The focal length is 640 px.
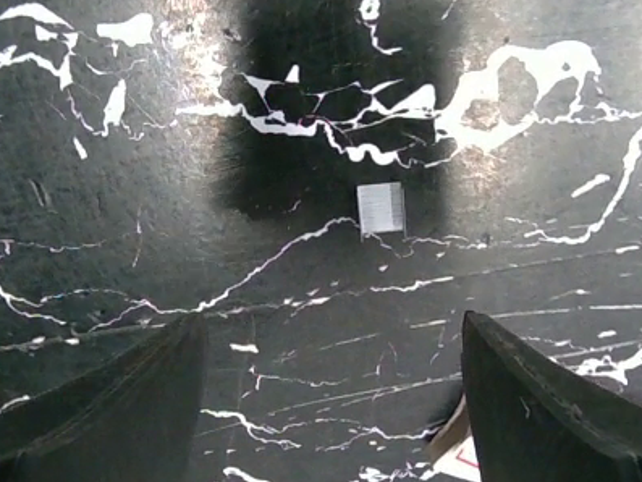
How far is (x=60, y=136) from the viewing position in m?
0.173

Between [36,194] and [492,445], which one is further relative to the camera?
[36,194]

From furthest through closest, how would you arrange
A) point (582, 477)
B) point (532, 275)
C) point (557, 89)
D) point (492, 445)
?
point (532, 275), point (557, 89), point (492, 445), point (582, 477)

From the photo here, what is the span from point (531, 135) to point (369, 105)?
44 mm

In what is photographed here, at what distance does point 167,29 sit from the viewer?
6.29 inches

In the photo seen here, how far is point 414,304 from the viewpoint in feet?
0.636

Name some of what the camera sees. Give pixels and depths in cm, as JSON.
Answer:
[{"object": "tiny pale grey square", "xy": [382, 209], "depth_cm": 18.0}]

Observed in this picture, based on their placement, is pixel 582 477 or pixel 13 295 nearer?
pixel 582 477

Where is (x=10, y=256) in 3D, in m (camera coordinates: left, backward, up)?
(0.092, -0.191, -0.005)

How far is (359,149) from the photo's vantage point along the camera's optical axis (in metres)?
0.172

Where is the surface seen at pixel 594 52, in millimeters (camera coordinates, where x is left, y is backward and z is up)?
(-69, -158, 48)

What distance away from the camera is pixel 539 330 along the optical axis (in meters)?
0.197

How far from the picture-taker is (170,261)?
189 millimetres

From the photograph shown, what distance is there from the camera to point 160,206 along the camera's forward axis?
18.2 cm

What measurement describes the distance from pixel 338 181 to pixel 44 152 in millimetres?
81

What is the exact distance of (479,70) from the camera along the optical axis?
16.1 cm

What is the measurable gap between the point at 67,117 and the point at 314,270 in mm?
80
